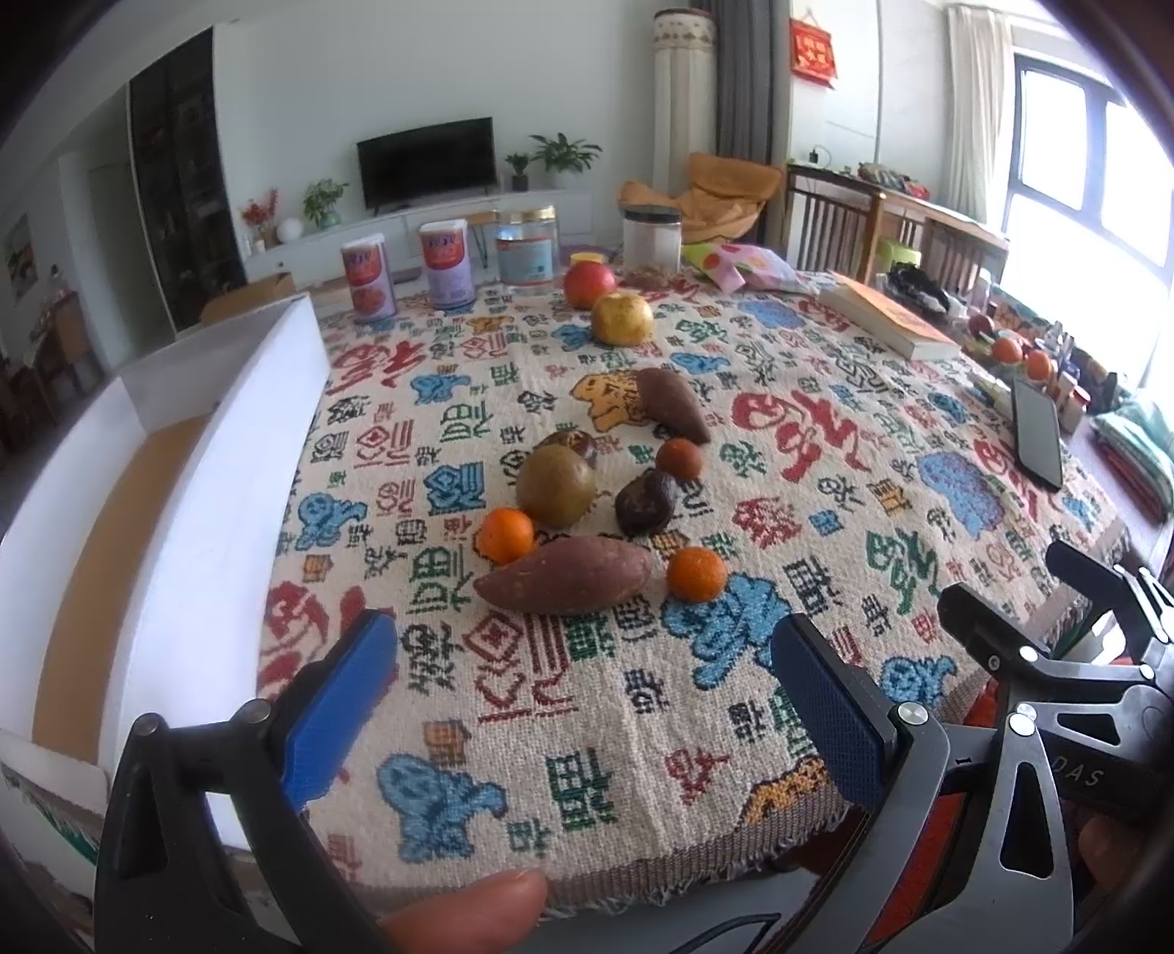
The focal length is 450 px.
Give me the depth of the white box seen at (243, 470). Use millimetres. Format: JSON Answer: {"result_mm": 241}
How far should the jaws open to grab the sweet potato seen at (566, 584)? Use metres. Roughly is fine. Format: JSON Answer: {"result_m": 0.04}
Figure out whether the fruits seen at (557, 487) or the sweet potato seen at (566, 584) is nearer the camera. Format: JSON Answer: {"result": "sweet potato"}
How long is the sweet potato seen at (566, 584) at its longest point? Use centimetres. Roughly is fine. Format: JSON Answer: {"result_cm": 10}
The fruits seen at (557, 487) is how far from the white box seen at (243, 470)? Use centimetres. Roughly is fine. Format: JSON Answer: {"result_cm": 21}
